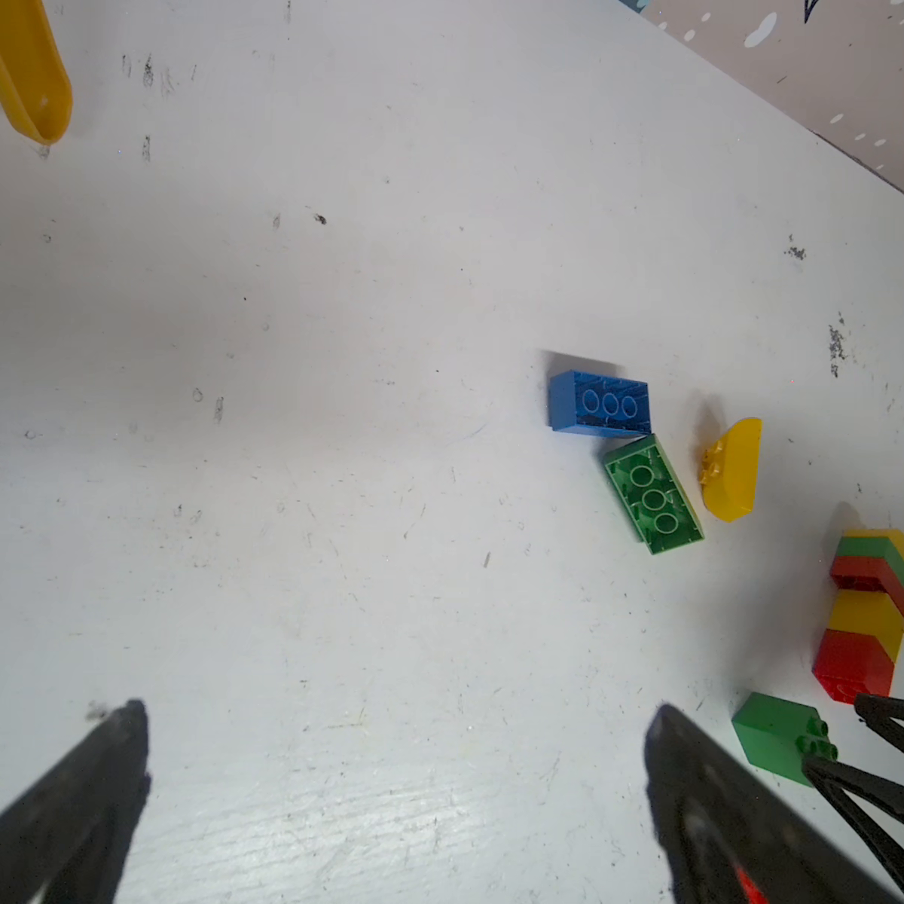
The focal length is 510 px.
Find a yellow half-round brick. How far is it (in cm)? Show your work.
Position in the image: (732, 471)
Endpoints: (723, 520), (733, 425)
Size in pixels = sqrt((733 - 723)^2 + (520 - 425)^2) = 96 px
Actual size ≈ 6.1 cm
Depth = focal length * actual size / size in pixels = 510 * 6.1 / 96 = 32.4 cm
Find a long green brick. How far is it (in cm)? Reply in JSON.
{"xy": [653, 494], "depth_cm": 31.7}
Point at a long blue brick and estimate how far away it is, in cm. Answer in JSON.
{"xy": [600, 400], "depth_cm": 30.4}
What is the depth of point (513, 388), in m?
0.30
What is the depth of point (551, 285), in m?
0.33
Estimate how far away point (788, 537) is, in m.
0.40
